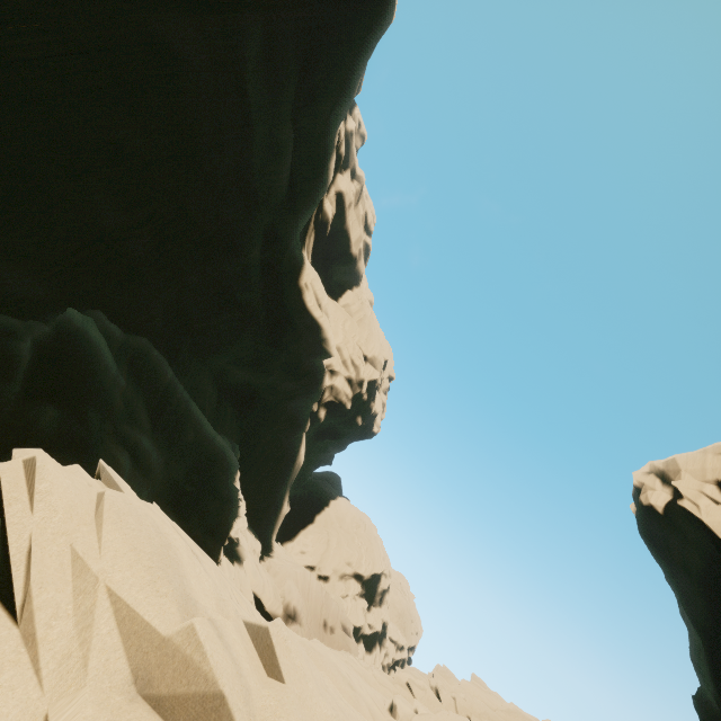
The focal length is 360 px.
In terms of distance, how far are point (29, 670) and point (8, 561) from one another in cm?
75

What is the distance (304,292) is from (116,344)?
48.0ft

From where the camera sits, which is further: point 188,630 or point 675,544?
point 675,544

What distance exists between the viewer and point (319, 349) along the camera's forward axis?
29.6m

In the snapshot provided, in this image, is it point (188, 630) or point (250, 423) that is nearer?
point (188, 630)

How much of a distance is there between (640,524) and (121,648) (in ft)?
85.2

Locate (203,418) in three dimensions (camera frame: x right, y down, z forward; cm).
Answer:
(-818, 302, 1877)

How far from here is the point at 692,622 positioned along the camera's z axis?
16.2 meters

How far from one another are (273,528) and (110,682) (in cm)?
3513

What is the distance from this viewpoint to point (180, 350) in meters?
19.2

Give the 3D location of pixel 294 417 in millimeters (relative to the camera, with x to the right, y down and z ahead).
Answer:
(-5987, 5168, 32750)

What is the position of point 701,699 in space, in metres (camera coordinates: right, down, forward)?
(15.42, 15.32, 16.31)

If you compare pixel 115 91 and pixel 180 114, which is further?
pixel 180 114

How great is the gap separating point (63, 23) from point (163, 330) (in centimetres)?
1135

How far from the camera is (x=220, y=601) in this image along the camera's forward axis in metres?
3.00

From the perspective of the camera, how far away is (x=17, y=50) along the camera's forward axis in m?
10.6

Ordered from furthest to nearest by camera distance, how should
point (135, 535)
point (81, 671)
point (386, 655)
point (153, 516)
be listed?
point (386, 655)
point (153, 516)
point (135, 535)
point (81, 671)

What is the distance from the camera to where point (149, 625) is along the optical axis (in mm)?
2242

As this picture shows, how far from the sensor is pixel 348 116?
1740 inches

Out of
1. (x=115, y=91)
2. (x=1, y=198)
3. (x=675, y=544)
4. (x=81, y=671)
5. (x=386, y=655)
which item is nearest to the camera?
(x=81, y=671)

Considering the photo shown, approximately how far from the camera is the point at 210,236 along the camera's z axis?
730 inches

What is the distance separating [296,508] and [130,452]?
33202 millimetres

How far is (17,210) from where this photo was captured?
11383 mm
